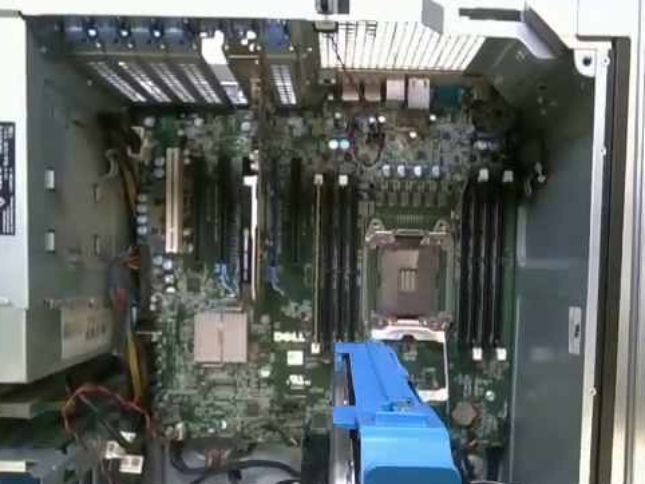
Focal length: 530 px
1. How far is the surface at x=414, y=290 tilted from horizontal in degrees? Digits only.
2
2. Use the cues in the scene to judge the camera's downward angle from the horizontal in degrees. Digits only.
88
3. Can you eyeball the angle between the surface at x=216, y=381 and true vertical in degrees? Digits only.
88
